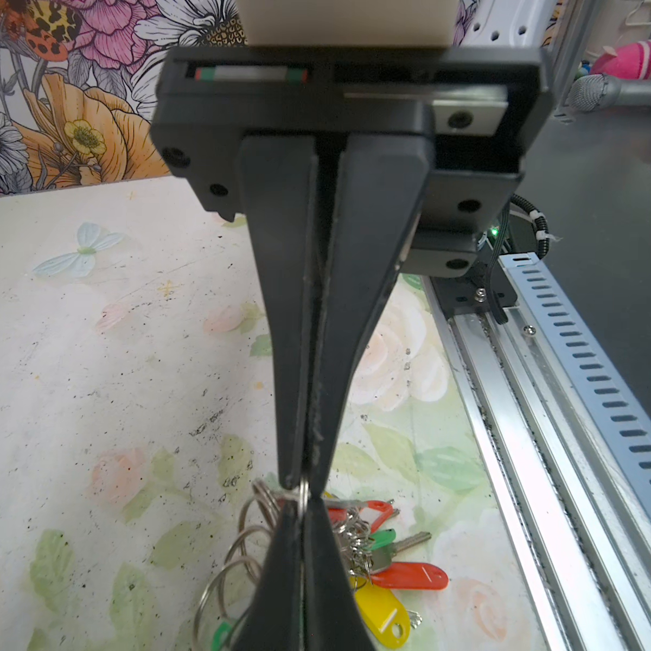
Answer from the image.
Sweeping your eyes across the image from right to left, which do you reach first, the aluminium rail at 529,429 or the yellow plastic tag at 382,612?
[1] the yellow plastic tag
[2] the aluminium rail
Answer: [2] the aluminium rail
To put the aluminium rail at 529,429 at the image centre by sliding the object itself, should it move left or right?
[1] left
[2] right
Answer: [1] left
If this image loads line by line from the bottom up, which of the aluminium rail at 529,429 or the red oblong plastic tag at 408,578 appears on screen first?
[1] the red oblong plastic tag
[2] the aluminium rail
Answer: [1] the red oblong plastic tag
